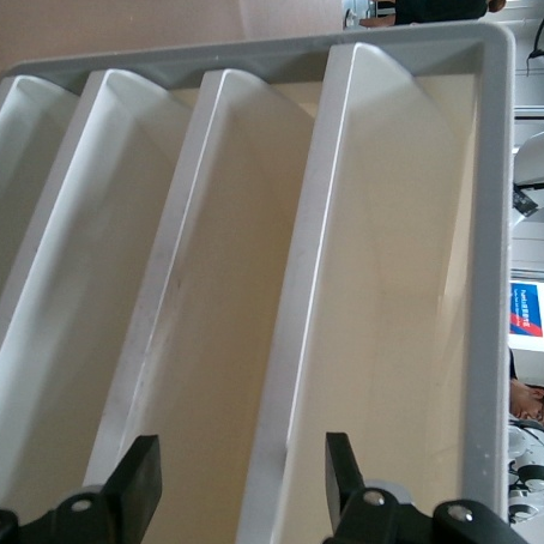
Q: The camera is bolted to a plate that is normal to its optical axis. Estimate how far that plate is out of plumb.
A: 18 deg
